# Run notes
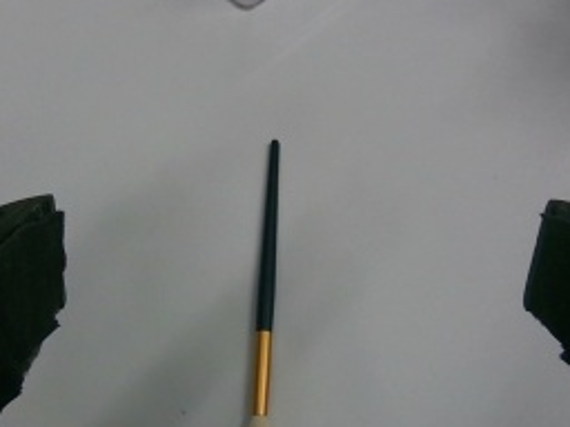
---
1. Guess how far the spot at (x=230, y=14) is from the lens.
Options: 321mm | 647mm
321mm
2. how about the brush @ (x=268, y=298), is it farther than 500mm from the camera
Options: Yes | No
No
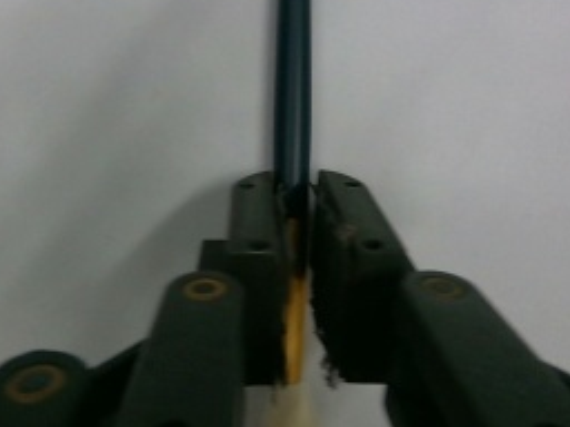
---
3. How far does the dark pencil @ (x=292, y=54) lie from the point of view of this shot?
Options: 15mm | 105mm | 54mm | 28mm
105mm
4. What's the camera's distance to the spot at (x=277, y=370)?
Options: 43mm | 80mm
80mm
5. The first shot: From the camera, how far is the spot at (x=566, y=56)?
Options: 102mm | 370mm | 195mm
370mm
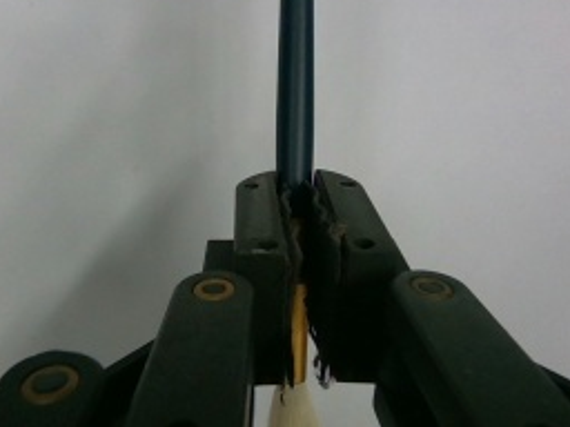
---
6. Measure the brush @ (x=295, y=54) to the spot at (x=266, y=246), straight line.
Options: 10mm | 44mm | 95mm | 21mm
44mm
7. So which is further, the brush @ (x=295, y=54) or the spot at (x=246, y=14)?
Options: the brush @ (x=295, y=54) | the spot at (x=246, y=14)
the spot at (x=246, y=14)
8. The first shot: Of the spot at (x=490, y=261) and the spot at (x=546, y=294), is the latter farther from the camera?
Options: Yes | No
No
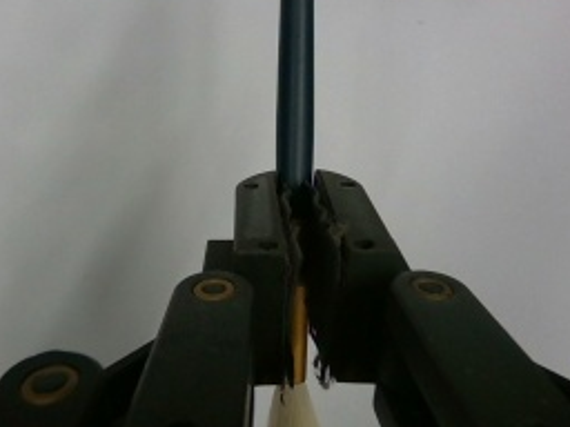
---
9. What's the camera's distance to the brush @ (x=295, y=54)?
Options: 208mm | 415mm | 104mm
104mm
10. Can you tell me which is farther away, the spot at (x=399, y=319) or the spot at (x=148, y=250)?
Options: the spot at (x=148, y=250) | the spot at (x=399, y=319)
the spot at (x=148, y=250)
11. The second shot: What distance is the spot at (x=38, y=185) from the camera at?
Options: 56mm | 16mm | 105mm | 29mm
105mm
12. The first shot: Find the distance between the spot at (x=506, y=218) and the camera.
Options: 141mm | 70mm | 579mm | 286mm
286mm
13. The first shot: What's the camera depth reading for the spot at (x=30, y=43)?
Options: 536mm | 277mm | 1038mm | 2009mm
277mm
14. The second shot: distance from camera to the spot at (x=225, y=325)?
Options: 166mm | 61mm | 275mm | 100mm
61mm
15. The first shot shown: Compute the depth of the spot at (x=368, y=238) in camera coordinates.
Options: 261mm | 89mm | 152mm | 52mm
261mm
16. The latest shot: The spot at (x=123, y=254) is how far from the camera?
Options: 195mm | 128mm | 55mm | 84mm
195mm
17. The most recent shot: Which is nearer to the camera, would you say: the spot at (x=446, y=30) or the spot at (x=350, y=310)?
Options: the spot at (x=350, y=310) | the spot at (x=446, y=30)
the spot at (x=350, y=310)
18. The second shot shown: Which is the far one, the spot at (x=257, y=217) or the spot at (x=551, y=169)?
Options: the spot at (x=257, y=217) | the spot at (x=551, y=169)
the spot at (x=551, y=169)
